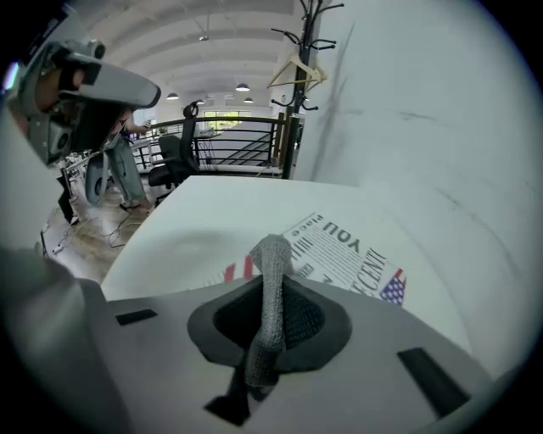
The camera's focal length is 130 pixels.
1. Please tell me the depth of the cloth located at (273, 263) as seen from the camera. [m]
Roughly 0.095 meters
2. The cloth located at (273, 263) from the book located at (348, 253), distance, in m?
Roughly 0.109 meters
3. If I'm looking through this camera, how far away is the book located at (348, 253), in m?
Roughly 0.146 meters
